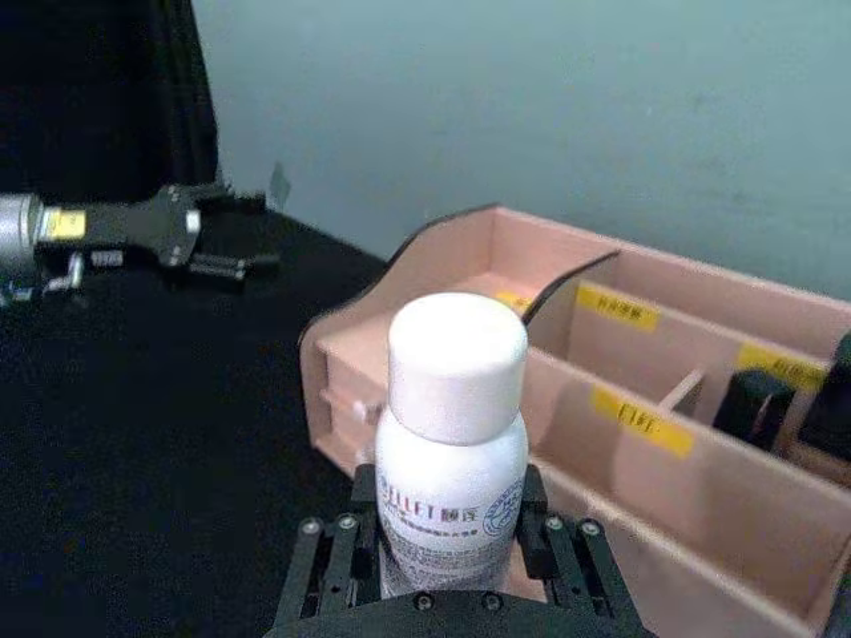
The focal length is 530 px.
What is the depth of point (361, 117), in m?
0.63
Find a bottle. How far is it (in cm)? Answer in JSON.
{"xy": [452, 400], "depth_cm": 11.3}
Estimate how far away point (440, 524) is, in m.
0.13
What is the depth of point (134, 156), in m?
0.88
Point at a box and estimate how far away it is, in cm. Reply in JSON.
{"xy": [638, 485], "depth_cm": 25.8}
